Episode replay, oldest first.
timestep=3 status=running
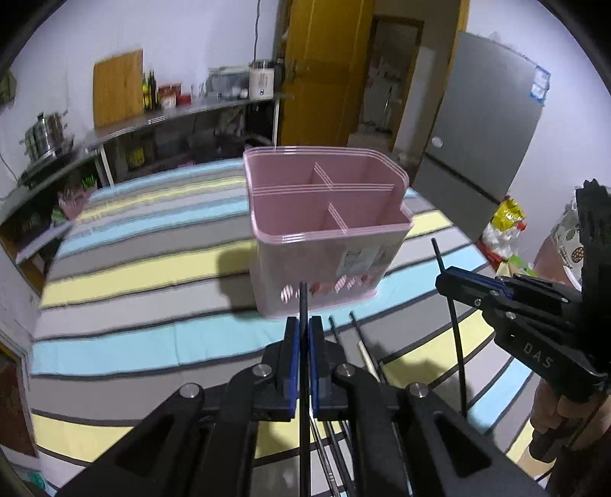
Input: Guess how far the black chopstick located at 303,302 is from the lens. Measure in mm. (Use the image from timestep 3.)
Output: 130
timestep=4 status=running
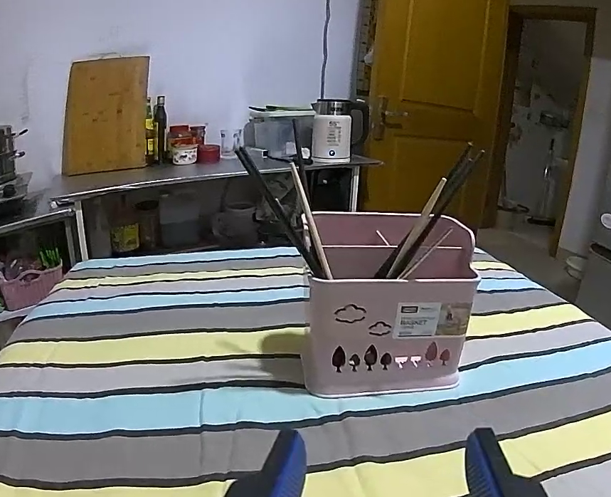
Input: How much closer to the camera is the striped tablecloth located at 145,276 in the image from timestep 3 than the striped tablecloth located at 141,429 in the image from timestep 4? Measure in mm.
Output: 67
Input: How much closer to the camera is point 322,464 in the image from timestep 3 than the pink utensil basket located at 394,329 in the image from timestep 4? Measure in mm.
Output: 207
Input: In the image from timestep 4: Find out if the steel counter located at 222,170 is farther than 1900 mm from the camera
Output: No.
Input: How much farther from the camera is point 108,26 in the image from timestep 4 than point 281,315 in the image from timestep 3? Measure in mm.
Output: 1172
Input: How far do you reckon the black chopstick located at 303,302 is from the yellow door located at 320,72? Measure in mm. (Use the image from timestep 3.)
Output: 1768
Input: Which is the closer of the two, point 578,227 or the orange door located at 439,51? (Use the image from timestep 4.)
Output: orange door located at 439,51
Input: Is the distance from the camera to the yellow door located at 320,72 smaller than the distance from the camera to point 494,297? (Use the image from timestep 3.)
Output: No.
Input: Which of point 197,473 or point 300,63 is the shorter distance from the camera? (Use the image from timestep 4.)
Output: point 197,473
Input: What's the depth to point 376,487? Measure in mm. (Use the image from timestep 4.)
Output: 264
